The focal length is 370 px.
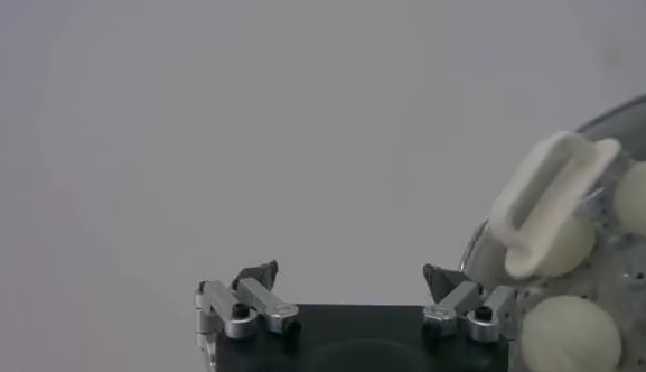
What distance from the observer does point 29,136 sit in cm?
64.9

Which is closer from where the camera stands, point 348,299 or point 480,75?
point 480,75

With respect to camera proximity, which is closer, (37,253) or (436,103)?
(436,103)

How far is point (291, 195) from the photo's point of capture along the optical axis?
0.66 m

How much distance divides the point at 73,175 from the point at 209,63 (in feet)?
1.01

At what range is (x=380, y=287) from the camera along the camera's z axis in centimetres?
65.9

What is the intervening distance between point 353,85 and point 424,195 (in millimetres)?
228

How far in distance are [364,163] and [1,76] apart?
63.2 centimetres

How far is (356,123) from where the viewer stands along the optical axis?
63.6cm

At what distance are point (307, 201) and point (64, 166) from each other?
16.83 inches

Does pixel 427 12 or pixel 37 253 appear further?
pixel 37 253

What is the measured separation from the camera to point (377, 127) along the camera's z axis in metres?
0.64

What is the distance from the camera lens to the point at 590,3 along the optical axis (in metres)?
0.57

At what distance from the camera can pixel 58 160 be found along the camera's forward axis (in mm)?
653

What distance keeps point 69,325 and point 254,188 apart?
1.395 feet

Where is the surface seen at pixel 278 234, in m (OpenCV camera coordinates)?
(-0.079, 0.086, 0.662)

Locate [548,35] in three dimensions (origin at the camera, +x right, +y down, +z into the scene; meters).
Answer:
(0.372, -0.248, 0.584)

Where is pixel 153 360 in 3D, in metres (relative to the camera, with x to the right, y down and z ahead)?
(-0.310, 0.320, 0.690)

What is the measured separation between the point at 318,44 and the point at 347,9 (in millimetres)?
76

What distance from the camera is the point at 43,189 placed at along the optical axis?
0.66m

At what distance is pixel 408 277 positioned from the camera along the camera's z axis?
0.66 meters
